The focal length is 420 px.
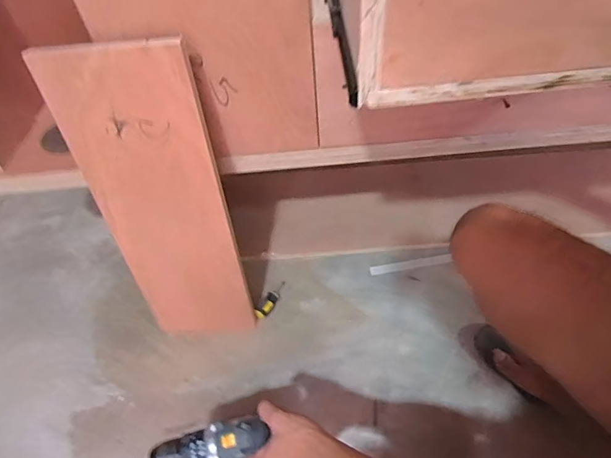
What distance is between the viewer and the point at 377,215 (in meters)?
0.995

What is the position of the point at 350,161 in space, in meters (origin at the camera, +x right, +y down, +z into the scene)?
(0.080, -0.119, 0.734)

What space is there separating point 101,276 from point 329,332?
0.562m

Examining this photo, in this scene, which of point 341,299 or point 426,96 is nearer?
point 426,96

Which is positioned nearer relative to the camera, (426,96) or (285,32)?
(426,96)

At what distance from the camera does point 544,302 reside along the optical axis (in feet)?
1.420

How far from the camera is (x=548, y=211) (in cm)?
99.2

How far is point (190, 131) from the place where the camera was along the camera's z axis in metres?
0.592

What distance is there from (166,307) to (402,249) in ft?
1.741

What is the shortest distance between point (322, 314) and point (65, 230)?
716 millimetres

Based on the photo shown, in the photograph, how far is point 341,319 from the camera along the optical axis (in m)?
0.883

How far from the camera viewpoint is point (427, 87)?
0.373m

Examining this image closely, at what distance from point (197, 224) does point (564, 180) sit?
91.0 cm

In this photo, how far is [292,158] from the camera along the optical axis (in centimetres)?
71.7

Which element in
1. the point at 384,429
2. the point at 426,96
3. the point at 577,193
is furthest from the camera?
the point at 577,193

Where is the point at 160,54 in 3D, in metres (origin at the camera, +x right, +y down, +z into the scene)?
(-0.181, -0.218, 0.520)

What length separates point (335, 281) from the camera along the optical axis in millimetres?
938

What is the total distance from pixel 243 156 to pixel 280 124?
8.6cm

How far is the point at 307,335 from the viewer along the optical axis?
86.1cm

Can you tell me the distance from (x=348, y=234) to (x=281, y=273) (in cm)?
18.1

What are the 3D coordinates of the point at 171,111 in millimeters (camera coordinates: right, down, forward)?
(-182, -161, 569)

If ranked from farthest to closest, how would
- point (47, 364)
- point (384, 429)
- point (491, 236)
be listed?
point (47, 364), point (384, 429), point (491, 236)
